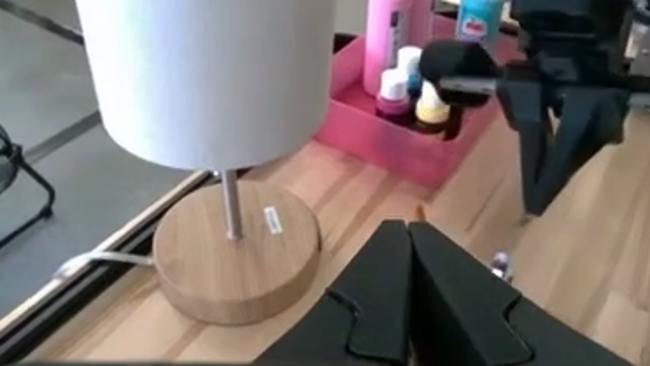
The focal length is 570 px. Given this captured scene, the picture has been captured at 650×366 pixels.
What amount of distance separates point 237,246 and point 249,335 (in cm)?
7.4

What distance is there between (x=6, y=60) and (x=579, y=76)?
8.807ft

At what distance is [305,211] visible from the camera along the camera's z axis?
0.517 meters

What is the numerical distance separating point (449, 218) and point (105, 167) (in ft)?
5.404

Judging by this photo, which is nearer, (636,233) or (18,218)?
(636,233)

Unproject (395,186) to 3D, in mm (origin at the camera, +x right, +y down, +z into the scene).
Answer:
(74, 3, 593)

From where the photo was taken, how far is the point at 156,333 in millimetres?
461

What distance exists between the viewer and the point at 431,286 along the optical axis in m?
0.079

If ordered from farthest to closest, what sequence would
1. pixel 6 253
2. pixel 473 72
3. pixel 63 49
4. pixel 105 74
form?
pixel 63 49
pixel 6 253
pixel 473 72
pixel 105 74

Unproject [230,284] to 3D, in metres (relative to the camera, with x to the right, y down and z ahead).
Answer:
(-0.074, 0.080, 0.457)

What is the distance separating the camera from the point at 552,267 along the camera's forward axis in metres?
0.512

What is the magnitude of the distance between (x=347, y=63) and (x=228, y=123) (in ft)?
1.256

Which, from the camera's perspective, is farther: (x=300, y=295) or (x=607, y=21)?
(x=300, y=295)

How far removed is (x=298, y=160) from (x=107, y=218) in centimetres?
132.4

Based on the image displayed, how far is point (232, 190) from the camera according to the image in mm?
458

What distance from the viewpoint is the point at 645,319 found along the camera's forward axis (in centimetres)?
46.9

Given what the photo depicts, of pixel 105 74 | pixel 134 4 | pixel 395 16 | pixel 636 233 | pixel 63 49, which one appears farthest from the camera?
pixel 63 49

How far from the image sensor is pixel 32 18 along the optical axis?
2.784 metres

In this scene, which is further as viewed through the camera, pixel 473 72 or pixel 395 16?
pixel 395 16

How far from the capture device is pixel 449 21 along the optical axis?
731mm

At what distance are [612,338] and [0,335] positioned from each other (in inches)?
18.90

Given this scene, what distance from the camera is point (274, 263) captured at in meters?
0.472

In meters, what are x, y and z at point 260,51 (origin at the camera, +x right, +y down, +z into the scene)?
(-0.035, -0.072, 0.310)
